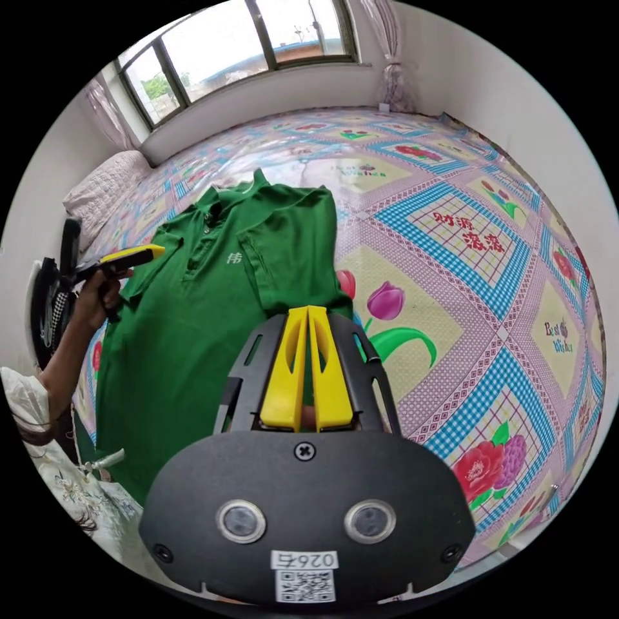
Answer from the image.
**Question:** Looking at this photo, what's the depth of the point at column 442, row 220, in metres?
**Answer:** 0.239 metres.

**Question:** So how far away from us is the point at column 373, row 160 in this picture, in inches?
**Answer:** 13.7 inches.

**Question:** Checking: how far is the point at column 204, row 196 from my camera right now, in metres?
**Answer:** 0.357 metres.

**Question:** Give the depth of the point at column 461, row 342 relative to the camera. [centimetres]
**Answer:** 17.2 centimetres.

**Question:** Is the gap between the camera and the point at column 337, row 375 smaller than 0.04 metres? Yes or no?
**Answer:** No.

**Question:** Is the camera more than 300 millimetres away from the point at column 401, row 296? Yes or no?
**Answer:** No.

